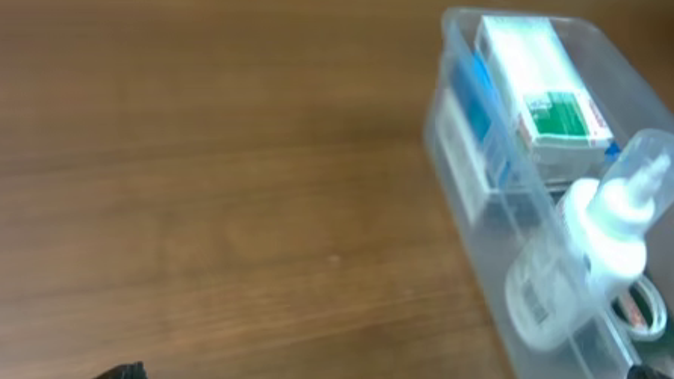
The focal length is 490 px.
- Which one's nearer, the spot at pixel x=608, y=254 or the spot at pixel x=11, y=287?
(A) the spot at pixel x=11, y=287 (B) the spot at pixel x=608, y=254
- B
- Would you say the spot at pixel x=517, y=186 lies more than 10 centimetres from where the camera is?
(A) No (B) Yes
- B
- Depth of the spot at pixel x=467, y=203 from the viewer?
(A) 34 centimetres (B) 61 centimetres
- A
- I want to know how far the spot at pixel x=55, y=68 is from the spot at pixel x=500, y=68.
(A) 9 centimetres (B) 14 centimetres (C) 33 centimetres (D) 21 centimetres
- C
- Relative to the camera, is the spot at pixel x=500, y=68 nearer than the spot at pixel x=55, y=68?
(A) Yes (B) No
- A
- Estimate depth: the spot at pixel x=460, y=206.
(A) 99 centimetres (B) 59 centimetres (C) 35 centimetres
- C
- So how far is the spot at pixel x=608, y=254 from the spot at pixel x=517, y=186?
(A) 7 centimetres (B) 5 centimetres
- A
